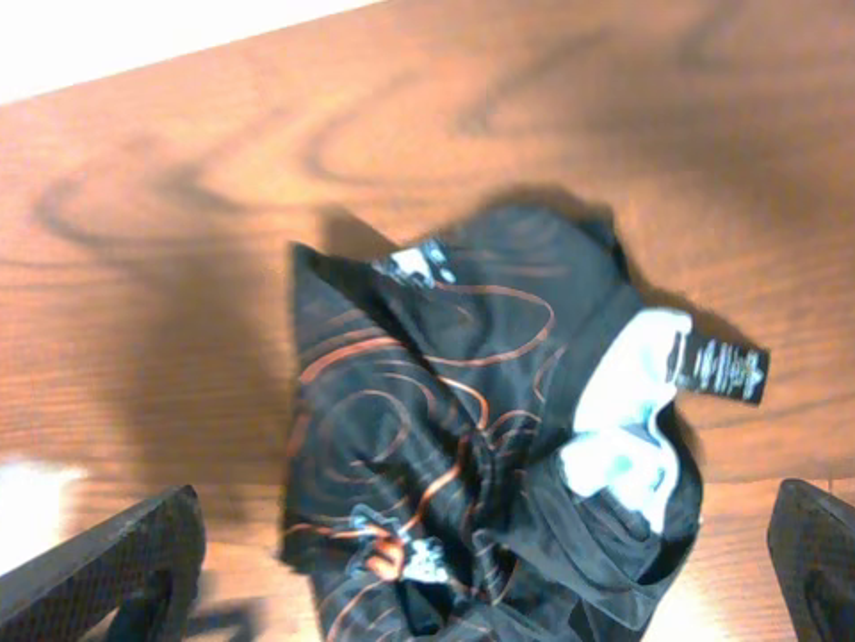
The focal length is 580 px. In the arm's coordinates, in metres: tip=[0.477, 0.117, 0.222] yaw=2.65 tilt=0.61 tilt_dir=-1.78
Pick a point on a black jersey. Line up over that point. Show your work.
Black jersey: at (447, 544)
Going straight down, the gripper lands at: (557, 448)
Offset right in the picture ≈ -0.055 m
Offset up in the picture ≈ -0.049 m
Picture right, in the arm's axes = (cos(yaw), sin(yaw)) = (cos(2.65), sin(2.65)) = (-0.882, 0.472)
Picture up, in the arm's axes = (-sin(yaw), cos(yaw)) = (-0.472, -0.882)
Move = offset right * picture right + offset up * picture up = -0.055 * (-0.882, 0.472) + (-0.049) * (-0.472, -0.882) = (0.072, 0.017) m
Goal = tip + move = (0.477, 0.117) + (0.072, 0.017) = (0.549, 0.134) m
Distance to move = sqrt(0.072^2 + 0.017^2) = 0.074 m
Lined up to begin with (within 0.02 m)? 0.074 >= 0.02, so no
